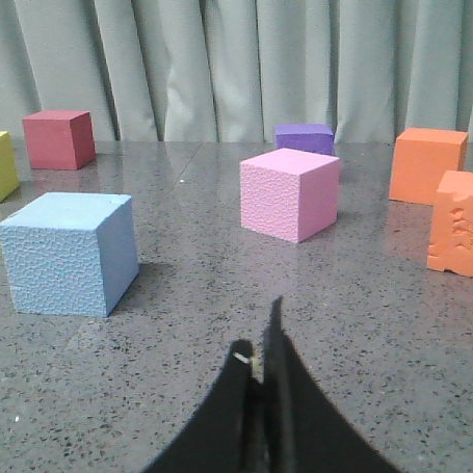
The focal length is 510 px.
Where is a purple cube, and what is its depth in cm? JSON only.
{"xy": [312, 137], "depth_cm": 53.5}
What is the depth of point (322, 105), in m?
0.742
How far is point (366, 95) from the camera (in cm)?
72.5
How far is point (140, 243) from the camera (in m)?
0.420
